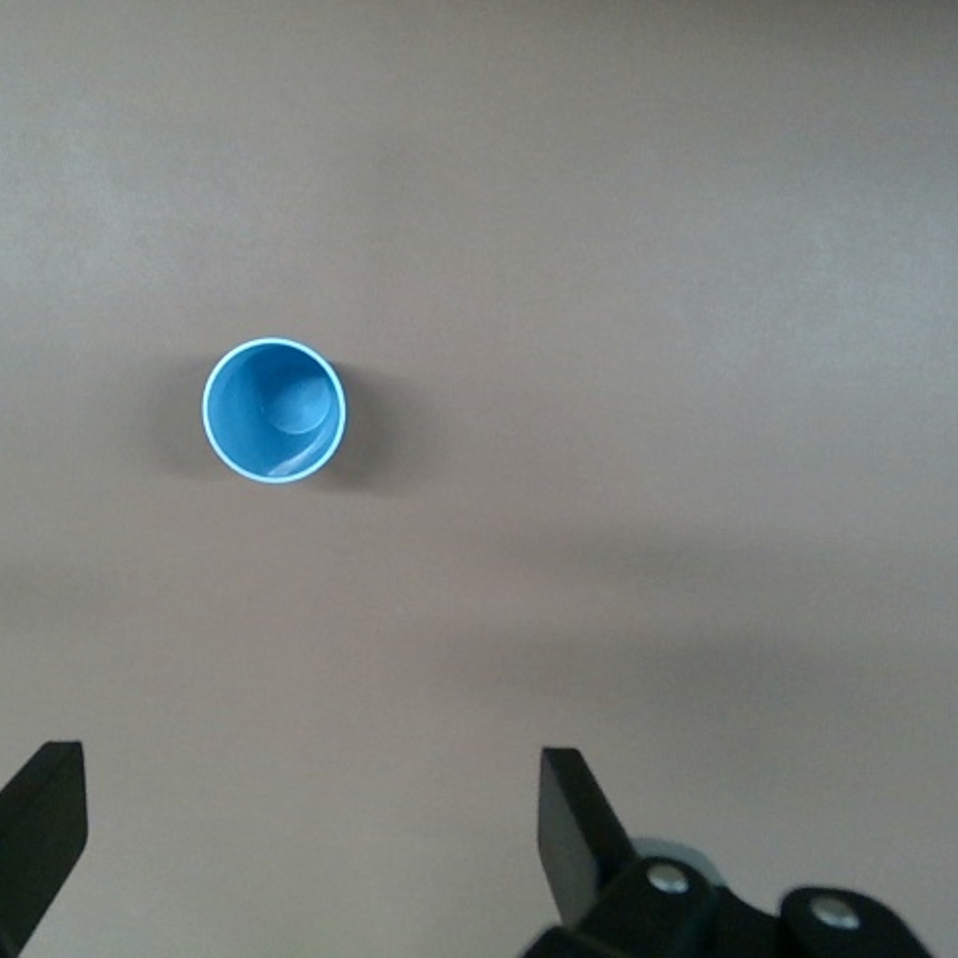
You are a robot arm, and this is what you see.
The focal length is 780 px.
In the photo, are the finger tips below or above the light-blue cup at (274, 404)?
Below.
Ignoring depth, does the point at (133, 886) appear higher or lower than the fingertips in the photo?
Lower.
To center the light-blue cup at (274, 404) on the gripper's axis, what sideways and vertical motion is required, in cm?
5.0 centimetres left, 7.0 centimetres up.
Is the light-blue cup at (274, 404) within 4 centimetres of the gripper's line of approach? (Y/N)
N.
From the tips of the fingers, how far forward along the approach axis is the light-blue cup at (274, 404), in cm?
About 36.7 centimetres.
